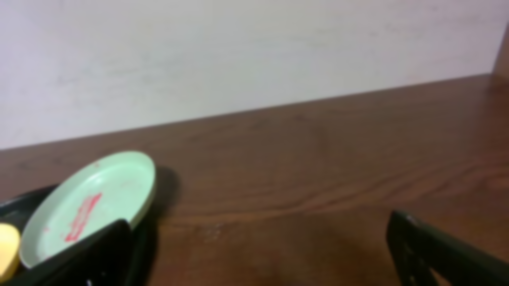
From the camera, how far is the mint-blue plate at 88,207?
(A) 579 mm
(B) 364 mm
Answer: (B)
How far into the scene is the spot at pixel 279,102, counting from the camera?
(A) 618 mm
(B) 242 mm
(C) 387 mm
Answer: (A)
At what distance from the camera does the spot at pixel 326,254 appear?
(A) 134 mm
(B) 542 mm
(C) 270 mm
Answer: (C)
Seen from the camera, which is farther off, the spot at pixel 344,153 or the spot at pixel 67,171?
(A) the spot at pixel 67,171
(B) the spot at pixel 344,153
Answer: (A)
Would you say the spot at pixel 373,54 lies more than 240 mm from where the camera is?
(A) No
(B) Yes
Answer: (B)
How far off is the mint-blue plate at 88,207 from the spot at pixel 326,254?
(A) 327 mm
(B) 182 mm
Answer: (A)
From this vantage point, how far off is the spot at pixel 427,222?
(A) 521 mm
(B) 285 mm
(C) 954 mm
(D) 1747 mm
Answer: (B)
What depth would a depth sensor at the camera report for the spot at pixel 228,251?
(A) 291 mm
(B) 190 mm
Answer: (A)
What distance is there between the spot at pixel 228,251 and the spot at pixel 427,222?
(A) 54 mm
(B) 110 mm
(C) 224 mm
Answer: (C)
